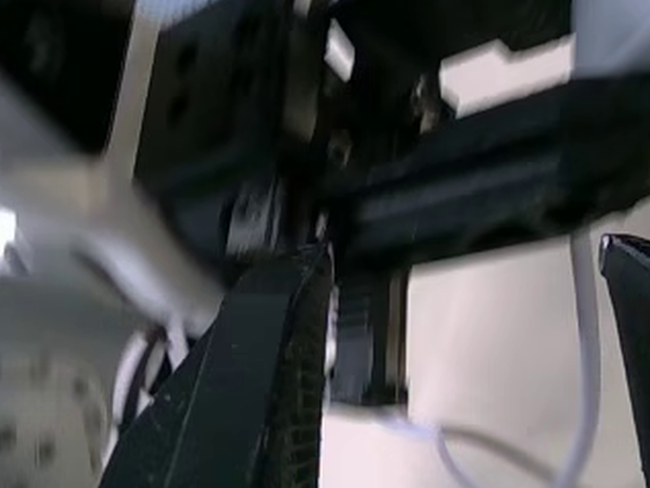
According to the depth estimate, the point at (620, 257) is 10.2 cm from the camera.
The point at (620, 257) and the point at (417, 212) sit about 3.7 cm from each other.
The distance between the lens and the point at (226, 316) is 7.9 cm.
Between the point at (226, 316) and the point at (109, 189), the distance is 6.4 cm.
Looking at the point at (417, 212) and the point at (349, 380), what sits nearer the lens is the point at (417, 212).
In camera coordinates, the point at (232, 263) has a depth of 15.0 cm.
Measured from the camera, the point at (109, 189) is 13.5 cm away.
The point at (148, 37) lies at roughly 15.0 cm from the camera.
